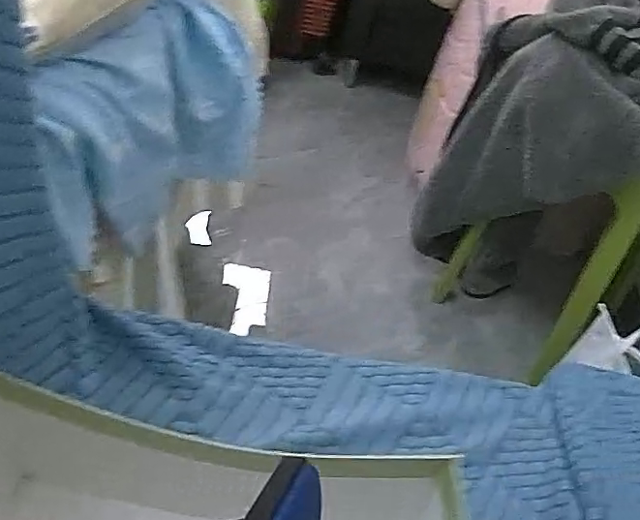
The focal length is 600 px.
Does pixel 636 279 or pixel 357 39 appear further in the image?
pixel 357 39

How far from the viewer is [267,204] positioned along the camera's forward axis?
48.07 inches

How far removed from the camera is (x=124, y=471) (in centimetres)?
28.1

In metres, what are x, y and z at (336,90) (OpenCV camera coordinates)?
(0.030, -0.469, 1.622)

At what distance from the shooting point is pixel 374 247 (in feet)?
3.826

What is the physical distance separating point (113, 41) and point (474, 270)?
735 millimetres

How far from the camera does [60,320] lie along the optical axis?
372 mm

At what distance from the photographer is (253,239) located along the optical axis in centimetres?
114.3

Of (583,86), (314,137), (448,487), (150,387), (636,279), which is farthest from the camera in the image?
(314,137)

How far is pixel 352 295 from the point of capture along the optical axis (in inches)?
41.99

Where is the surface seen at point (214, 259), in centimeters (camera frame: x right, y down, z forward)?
(-19.5, -0.4, 108.6)

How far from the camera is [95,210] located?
466mm

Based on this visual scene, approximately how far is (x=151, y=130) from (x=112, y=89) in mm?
71

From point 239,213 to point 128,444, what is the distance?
950mm

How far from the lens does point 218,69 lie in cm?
61.4

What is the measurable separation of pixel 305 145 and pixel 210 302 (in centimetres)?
53.5

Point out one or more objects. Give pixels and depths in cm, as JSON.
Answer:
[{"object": "green stool", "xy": [616, 246], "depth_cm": 78.0}]

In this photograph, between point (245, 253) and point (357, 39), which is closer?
point (245, 253)
